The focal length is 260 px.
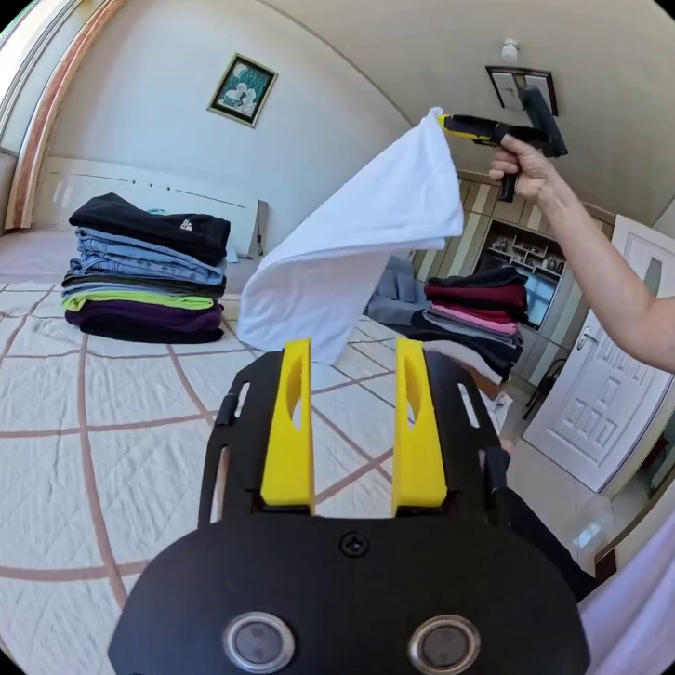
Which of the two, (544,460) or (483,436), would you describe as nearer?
(483,436)

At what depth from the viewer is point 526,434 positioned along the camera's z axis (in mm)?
1642

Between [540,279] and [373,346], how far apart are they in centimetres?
341.6

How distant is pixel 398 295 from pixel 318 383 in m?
2.785

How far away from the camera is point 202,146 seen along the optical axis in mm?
1434

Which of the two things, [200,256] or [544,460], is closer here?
[200,256]

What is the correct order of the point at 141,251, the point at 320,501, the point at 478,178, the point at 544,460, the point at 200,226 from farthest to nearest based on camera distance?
1. the point at 478,178
2. the point at 544,460
3. the point at 200,226
4. the point at 141,251
5. the point at 320,501

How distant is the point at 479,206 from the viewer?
3.166 m

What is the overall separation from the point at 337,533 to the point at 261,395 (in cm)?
5.5

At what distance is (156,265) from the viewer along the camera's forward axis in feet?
1.369

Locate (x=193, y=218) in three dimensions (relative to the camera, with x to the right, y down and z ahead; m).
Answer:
(-0.317, -0.261, 0.490)

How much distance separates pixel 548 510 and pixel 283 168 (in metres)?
3.111

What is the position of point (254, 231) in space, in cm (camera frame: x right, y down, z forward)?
(-67.4, -86.1, 195.1)

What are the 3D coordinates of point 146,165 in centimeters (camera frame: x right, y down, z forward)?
(-128.7, -115.6, 124.1)

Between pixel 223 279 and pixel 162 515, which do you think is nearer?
pixel 162 515

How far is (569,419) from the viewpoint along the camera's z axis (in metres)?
1.395

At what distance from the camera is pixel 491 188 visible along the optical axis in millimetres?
3000

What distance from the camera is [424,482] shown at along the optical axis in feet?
0.203

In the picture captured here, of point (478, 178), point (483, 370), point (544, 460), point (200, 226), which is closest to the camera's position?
point (200, 226)

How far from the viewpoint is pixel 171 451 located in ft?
0.799

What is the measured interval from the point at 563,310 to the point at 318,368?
3.558 meters

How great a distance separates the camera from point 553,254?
270.4 centimetres

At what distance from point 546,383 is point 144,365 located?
2832 mm
